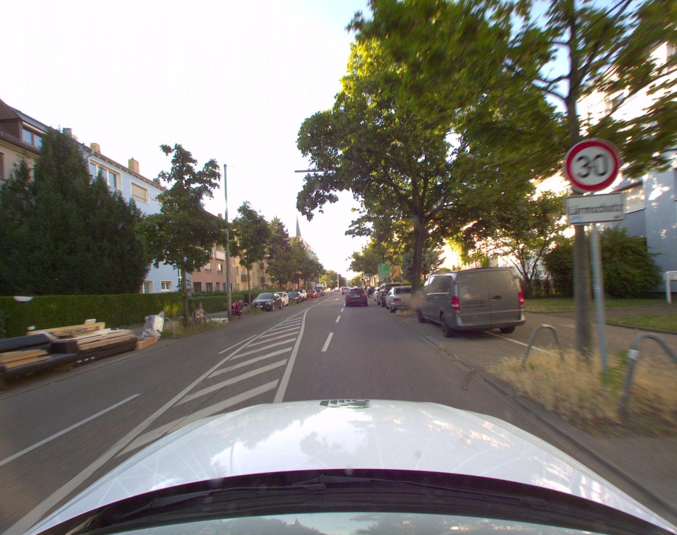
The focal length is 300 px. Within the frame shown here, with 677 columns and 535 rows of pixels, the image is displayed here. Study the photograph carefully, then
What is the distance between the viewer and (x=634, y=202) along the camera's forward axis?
51.7 ft

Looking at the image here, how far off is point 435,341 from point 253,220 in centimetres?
1662

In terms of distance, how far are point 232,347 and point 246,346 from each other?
1.34ft

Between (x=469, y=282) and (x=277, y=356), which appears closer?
(x=277, y=356)

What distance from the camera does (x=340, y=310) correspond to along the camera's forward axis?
19.5 metres

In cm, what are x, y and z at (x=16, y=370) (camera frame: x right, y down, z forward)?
(-633, 199, 594)

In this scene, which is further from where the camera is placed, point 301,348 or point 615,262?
point 615,262

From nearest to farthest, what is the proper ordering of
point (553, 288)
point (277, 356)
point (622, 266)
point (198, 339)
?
point (277, 356) → point (198, 339) → point (622, 266) → point (553, 288)

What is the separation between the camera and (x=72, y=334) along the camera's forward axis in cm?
761

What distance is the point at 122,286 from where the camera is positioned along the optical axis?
17.0 metres

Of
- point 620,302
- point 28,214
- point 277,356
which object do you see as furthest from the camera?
point 28,214

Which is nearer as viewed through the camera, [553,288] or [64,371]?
[64,371]

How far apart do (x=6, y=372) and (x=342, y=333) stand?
7.54 metres

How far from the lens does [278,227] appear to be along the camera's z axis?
60.5 meters

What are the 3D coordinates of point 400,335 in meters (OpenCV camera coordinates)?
(1.88, 2.04, 9.06)

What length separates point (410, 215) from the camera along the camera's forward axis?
16.6 meters

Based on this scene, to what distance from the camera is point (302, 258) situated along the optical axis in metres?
44.8

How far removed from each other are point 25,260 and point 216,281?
27.5 m

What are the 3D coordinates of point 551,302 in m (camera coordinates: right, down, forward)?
(10.06, 1.63, 14.19)

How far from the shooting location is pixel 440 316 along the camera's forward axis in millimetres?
9021

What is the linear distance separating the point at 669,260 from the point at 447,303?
1352cm

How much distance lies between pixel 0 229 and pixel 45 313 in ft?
25.8

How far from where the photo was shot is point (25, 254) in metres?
14.1
